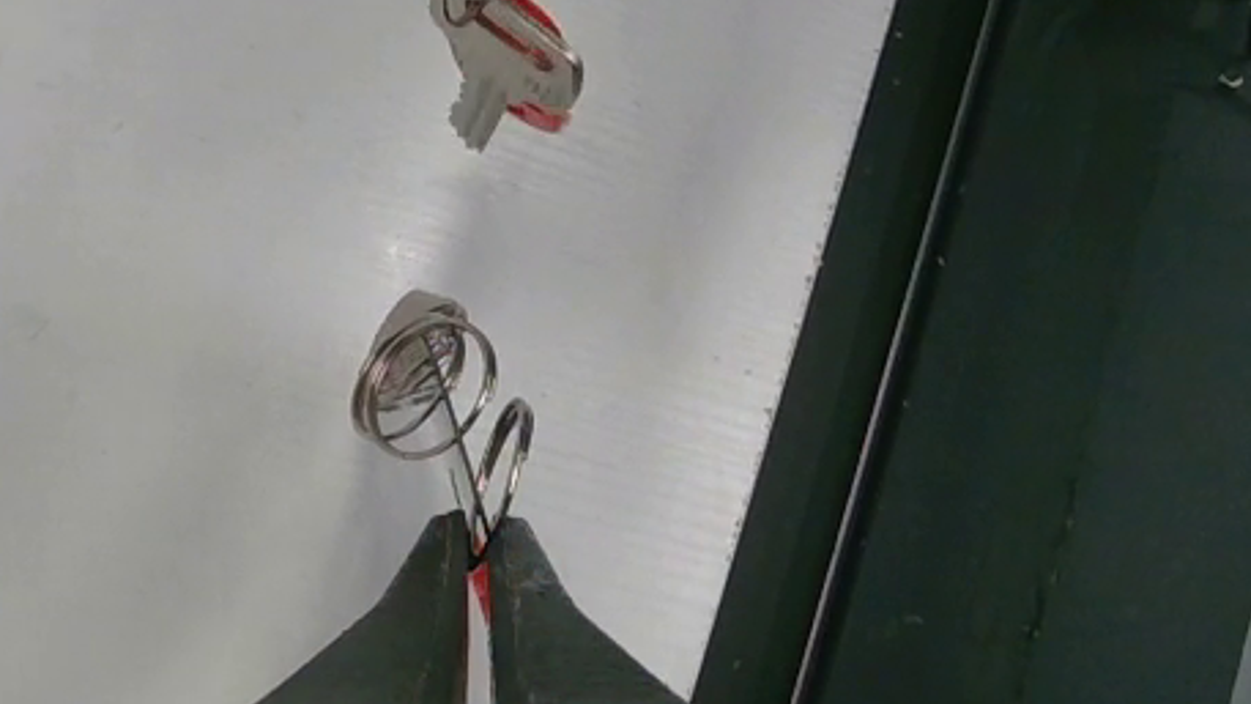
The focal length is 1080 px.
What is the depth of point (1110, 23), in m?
0.357
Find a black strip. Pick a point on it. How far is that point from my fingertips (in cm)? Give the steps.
Where the fingertips would meet: pixel (478, 540), depth ≈ 14.9 cm
Black strip: pixel (778, 571), depth ≈ 33.8 cm
Forward = object depth - fingertip depth = 33.8 - 14.9 = 18.9 cm
Right of the fingertips ≈ 9.2 cm
Down from the fingertips ≈ 3.1 cm
Total distance = sqrt(forward^2 + right^2 + down^2) = sqrt(18.9^2 + 9.2^2 + 3.1^2) = 21.2 cm
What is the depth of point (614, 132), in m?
0.345
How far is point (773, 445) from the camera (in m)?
0.342
